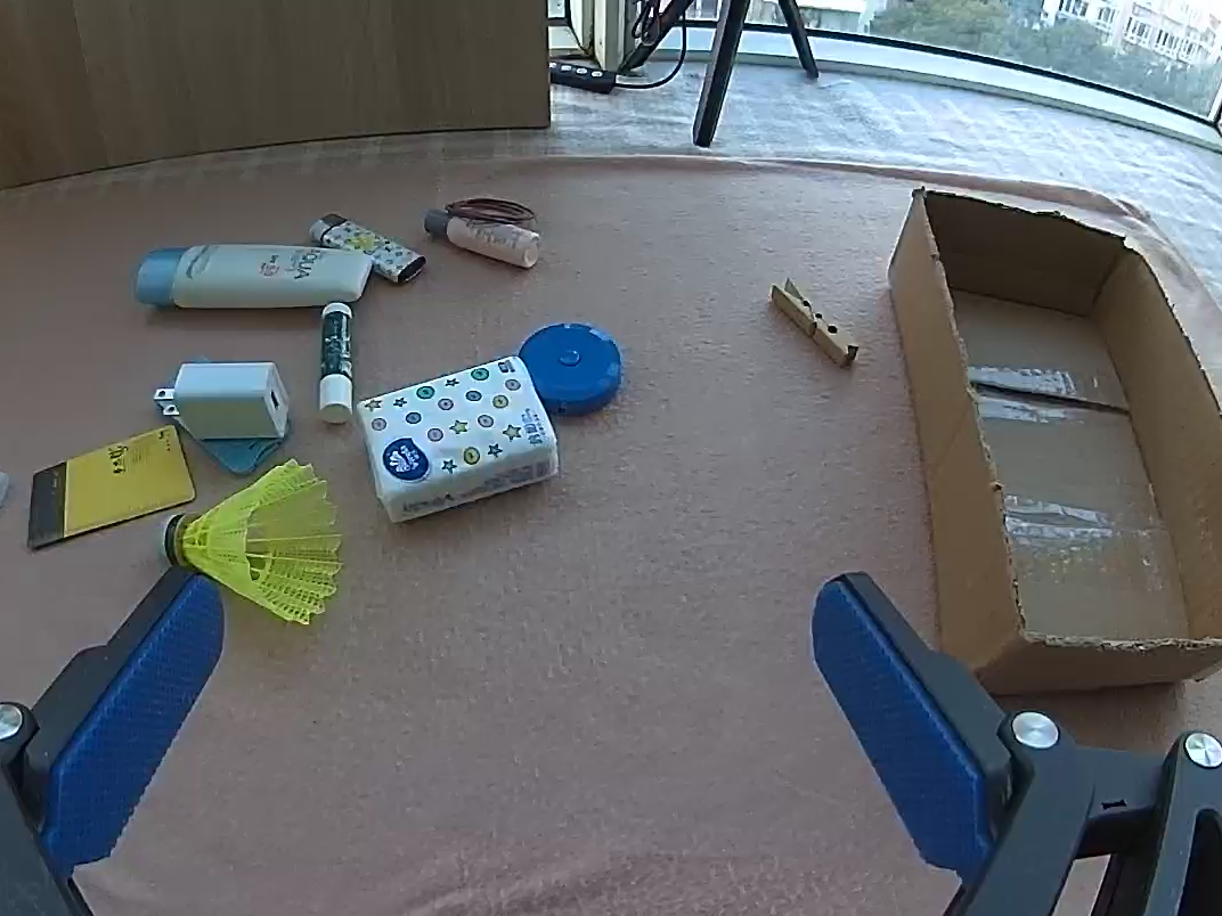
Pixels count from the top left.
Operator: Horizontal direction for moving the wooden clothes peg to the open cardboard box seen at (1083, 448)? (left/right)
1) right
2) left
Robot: 1
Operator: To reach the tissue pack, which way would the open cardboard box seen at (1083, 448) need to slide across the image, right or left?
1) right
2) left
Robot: 2
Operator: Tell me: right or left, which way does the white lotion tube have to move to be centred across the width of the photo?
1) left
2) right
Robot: 2
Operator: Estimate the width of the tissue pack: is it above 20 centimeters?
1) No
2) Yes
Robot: 1
